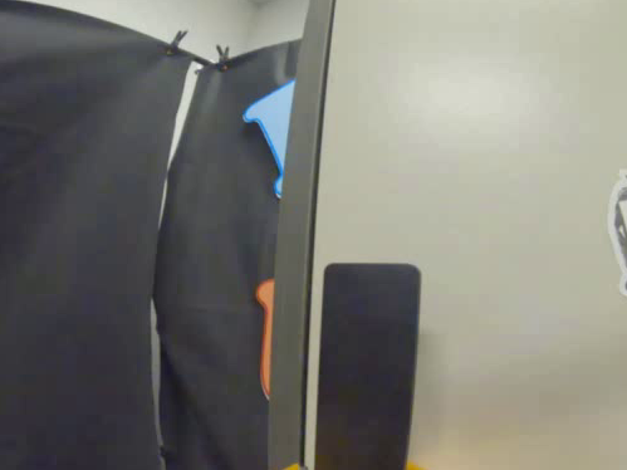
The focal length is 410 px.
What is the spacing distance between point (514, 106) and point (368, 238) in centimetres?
8.6

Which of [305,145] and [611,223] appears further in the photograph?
[305,145]

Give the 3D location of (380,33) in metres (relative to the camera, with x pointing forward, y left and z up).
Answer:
(0.181, -0.031, 0.120)

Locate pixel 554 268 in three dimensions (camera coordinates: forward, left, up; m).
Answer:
(0.118, -0.081, -0.009)

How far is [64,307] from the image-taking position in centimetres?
67.3

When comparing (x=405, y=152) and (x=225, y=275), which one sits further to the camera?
(x=225, y=275)

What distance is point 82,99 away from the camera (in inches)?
29.63

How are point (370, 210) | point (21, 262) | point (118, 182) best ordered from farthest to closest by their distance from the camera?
1. point (118, 182)
2. point (21, 262)
3. point (370, 210)

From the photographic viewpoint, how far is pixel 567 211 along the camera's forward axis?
121 mm

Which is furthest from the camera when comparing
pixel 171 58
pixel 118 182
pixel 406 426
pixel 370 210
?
pixel 171 58

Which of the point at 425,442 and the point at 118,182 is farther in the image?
the point at 118,182

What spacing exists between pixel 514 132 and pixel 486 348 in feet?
0.31

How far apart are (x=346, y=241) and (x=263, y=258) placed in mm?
652

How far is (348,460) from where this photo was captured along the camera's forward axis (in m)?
0.10

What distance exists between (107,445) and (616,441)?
0.92 meters

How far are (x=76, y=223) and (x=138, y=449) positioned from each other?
0.59 m

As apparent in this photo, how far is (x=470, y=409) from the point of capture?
0.12 metres

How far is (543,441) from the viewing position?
102mm

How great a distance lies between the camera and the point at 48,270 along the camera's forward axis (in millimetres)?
670

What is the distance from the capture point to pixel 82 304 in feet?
2.32

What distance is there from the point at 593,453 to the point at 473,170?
4.92 inches

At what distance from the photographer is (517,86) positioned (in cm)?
14.2

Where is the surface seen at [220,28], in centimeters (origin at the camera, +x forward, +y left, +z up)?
(130.0, 35.2, 90.2)
